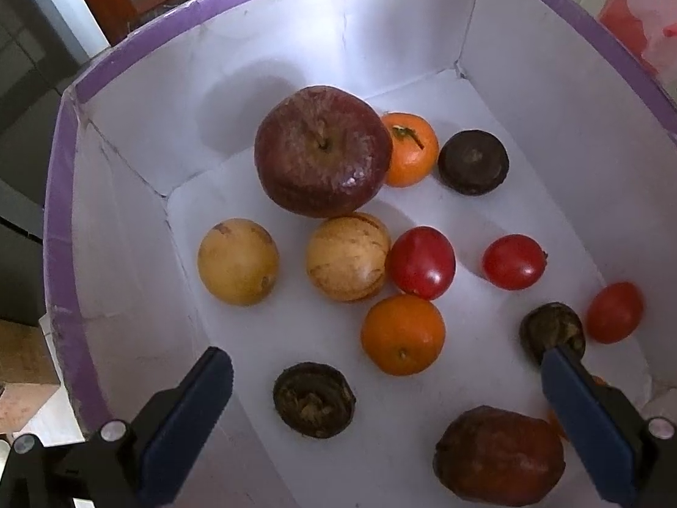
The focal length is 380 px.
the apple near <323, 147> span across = 6.1 centimeters
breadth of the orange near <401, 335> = 3.9 centimeters
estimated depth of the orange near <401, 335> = 16.9 centimeters
